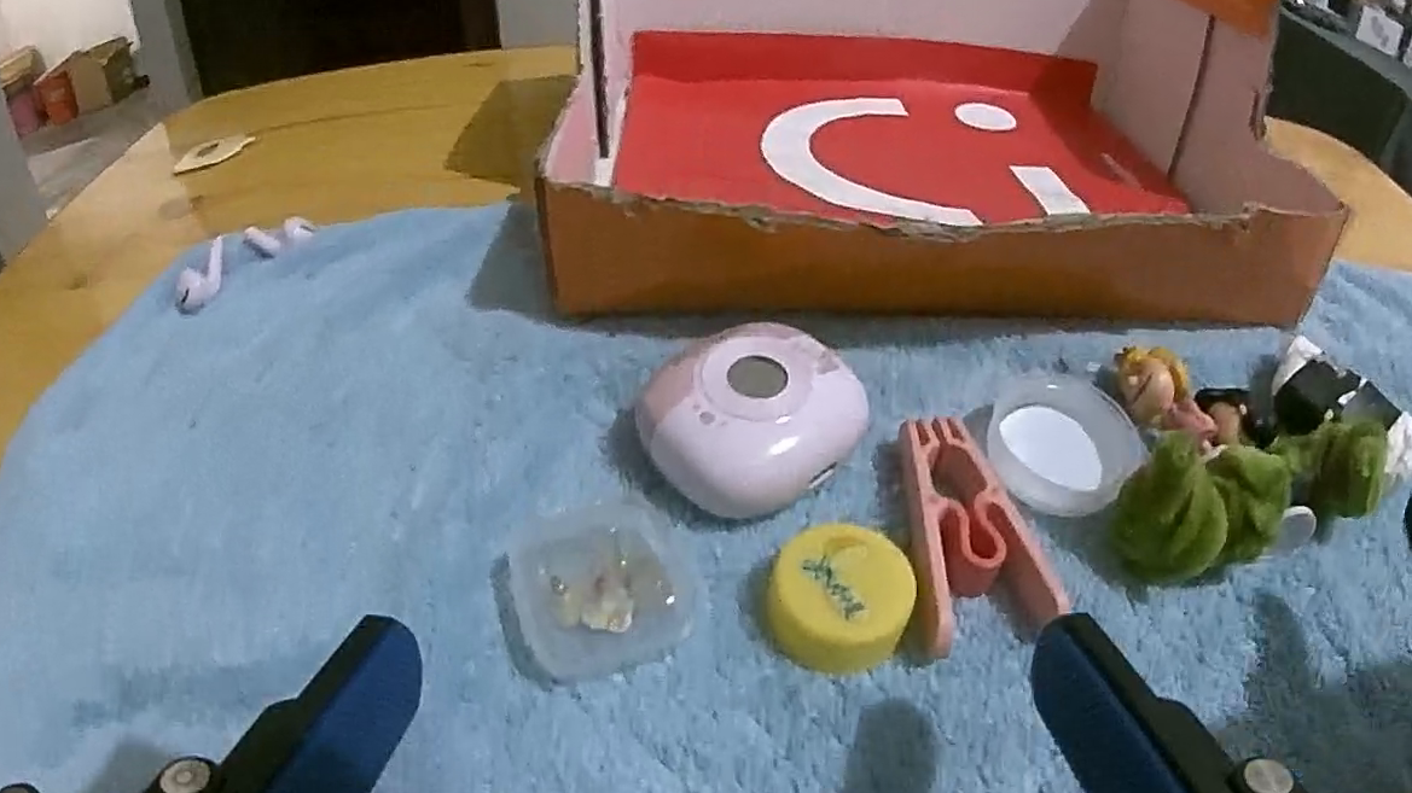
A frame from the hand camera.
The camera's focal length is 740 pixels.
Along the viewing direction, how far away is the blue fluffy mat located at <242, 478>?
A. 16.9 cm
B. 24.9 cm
A. 16.9 cm
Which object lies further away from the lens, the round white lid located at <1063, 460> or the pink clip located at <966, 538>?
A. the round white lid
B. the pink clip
A. the round white lid
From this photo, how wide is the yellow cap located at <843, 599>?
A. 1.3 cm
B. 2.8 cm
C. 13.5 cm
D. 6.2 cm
B. 2.8 cm
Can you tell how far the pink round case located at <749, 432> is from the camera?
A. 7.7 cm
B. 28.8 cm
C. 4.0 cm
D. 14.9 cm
D. 14.9 cm
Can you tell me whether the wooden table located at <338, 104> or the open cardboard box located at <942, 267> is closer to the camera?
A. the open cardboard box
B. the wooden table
A. the open cardboard box
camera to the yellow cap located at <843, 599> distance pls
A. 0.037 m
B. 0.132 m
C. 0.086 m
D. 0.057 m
B. 0.132 m
